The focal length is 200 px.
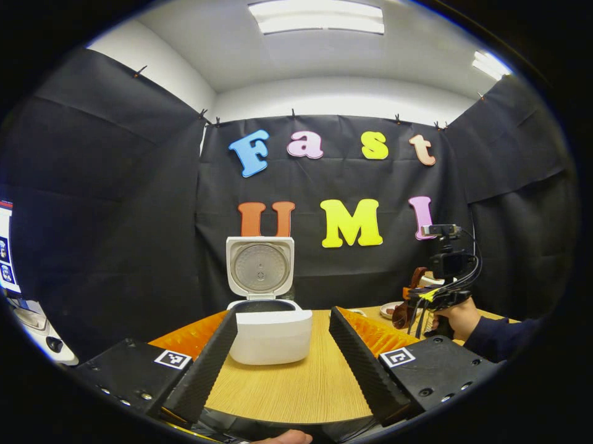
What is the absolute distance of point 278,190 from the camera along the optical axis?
3.495 feet

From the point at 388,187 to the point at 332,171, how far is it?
0.34 metres

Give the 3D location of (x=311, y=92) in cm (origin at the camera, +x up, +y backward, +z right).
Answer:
(152.7, -162.0, 16.4)

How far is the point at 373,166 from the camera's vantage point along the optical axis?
104.5 centimetres

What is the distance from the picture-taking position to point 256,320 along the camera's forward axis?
14.23 inches

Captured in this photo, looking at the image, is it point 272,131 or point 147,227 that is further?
point 272,131

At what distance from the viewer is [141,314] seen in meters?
0.55

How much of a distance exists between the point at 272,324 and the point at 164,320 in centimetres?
68.3

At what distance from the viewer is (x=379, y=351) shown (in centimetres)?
7.6

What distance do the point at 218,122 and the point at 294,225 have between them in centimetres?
98.0

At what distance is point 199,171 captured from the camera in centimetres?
103.5

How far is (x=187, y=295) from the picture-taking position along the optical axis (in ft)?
2.69

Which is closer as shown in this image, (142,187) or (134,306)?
(134,306)

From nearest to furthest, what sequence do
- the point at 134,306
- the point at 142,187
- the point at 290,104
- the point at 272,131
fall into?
the point at 134,306
the point at 142,187
the point at 272,131
the point at 290,104

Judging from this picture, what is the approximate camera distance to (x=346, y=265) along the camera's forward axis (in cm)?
96.3

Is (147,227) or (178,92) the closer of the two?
(147,227)

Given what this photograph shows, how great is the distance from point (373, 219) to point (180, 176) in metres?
1.06

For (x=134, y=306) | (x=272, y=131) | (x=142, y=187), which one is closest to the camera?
(x=134, y=306)

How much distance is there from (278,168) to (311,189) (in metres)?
0.24

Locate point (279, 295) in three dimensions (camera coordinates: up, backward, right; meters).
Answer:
(-0.284, -0.629, -0.057)

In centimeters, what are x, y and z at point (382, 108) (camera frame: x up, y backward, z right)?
(110.3, -130.9, 74.7)

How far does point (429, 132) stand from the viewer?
38.85 inches

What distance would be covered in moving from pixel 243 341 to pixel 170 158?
38.60 inches
